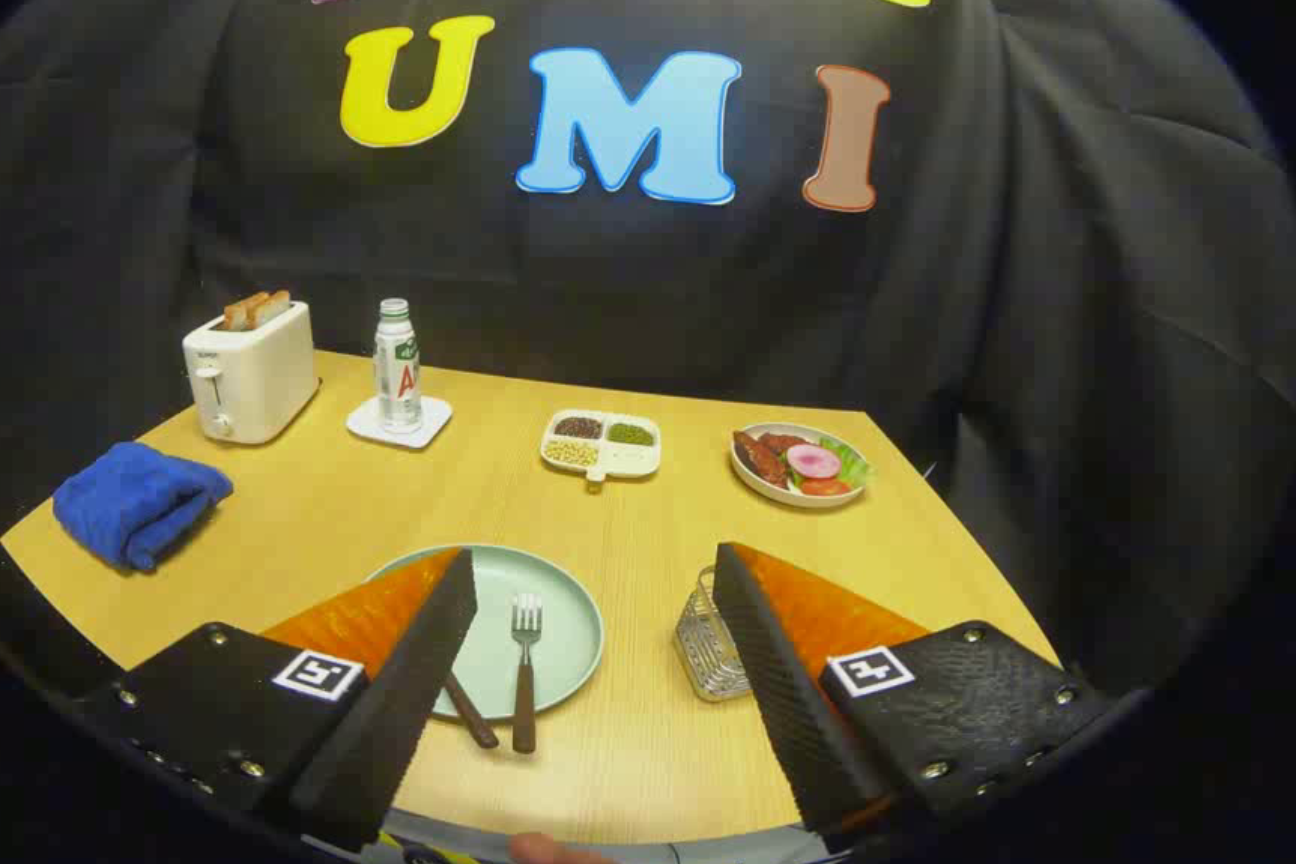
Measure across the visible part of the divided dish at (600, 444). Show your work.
True size ~ 16.0 cm
Edges: (542, 438), (660, 456)
Apparent size = sqrt((660 - 542)**2 + (456 - 438)**2) = 119 px
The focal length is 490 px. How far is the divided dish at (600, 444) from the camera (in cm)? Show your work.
Distance = focal length * true size / apparent size = 490 * 16.0 / 119 = 65.9 cm
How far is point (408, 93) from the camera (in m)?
0.722
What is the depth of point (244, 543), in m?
0.378
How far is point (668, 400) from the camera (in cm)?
83.7
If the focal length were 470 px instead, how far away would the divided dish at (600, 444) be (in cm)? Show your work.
Distance = focal length * true size / apparent size = 470 * 16.0 / 119 = 63.2 cm
